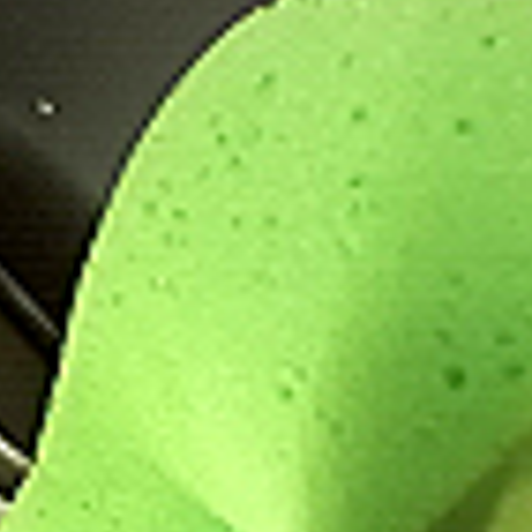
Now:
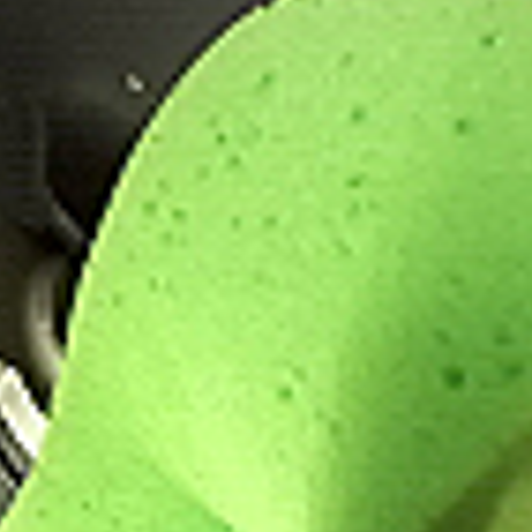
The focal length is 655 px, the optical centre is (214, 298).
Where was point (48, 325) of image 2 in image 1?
out of view
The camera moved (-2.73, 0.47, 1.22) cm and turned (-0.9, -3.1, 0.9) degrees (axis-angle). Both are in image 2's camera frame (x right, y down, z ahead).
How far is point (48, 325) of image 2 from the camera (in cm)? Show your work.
Match in image 1: out of view, so can't triangulate
Depth ≈ 24.3 cm
